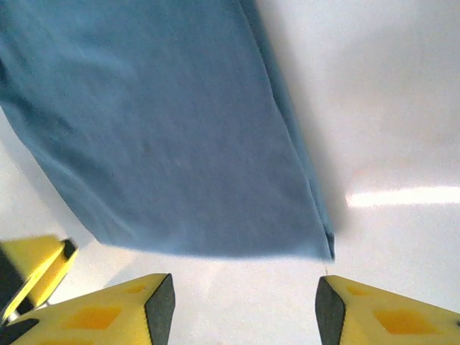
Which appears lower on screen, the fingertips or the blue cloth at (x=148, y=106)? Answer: the fingertips
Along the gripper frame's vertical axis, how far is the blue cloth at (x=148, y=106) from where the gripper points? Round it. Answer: 0.03m up
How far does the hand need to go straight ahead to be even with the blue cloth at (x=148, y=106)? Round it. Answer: 0.10m
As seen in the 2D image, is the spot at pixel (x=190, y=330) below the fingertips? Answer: yes
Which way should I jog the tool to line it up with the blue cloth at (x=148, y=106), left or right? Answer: left
